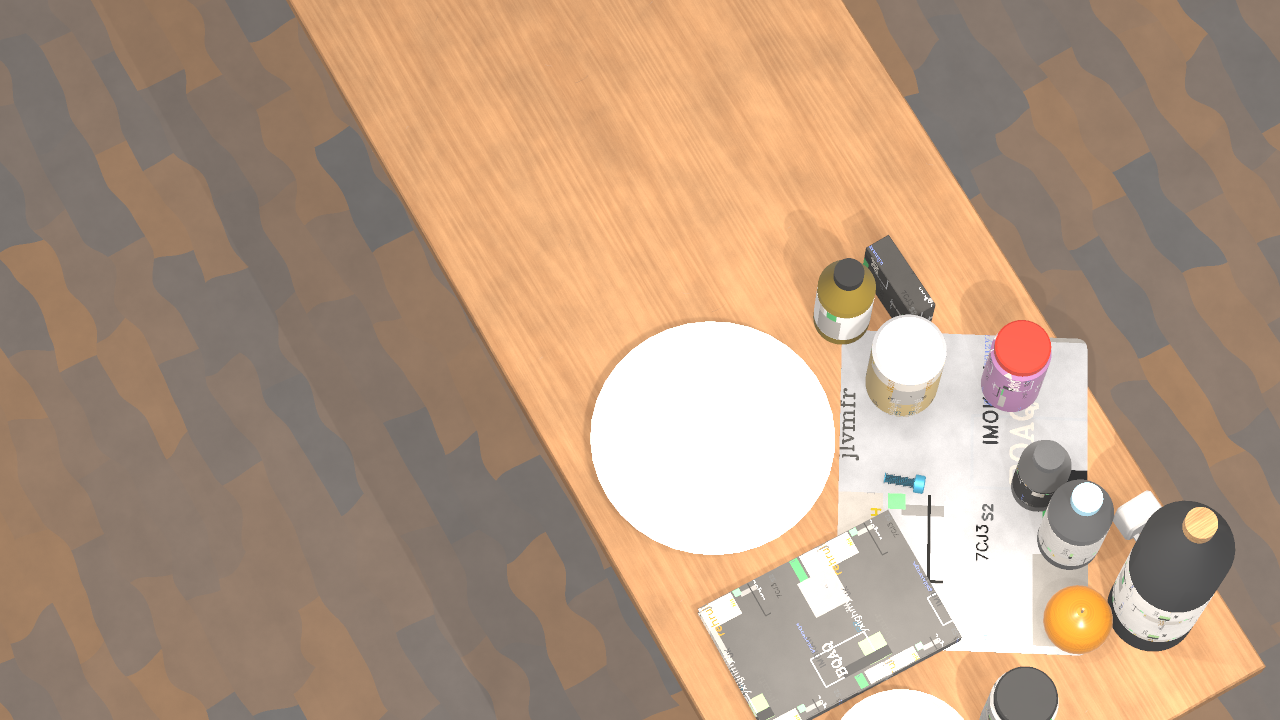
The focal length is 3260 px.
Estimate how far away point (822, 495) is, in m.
3.29
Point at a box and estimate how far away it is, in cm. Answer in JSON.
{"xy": [897, 281], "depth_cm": 327.8}
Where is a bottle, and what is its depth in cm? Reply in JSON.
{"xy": [1171, 575], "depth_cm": 300.4}
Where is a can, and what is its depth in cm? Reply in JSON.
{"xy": [905, 365], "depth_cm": 321.3}
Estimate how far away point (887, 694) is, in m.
3.18
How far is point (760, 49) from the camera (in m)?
3.44
